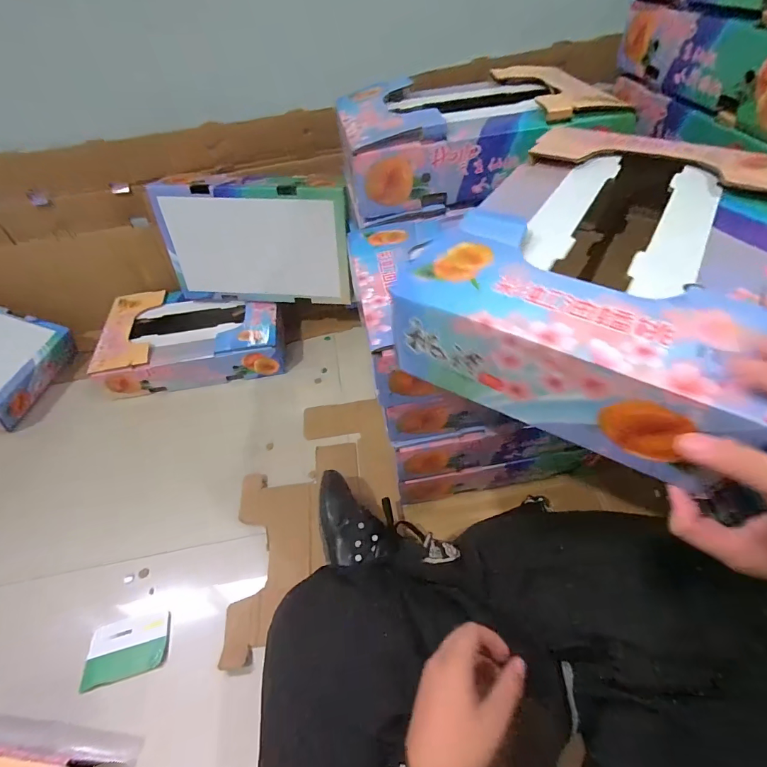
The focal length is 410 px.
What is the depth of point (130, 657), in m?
0.571
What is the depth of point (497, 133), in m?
0.597
